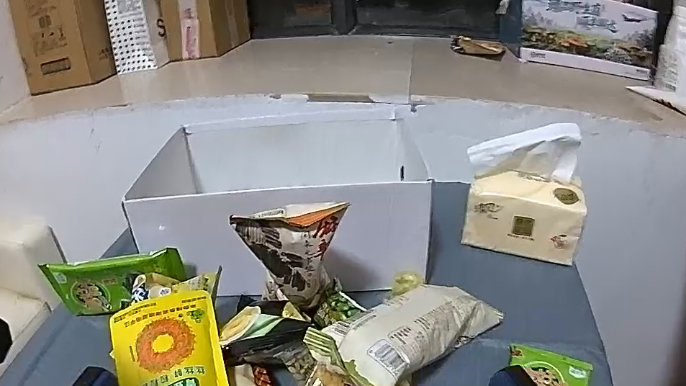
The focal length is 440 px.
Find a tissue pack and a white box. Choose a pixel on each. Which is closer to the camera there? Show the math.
Tissue pack: at (517, 212), depth ≈ 42.7 cm
White box: at (209, 173), depth ≈ 59.9 cm
Compare the depths: 42.7 < 59.9
Closer to the camera: tissue pack
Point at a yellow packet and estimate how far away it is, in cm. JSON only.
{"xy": [165, 342], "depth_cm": 31.4}
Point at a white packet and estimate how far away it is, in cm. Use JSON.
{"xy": [425, 322], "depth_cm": 30.2}
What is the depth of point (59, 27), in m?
0.79
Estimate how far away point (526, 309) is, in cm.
39.2
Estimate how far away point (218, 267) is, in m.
0.39
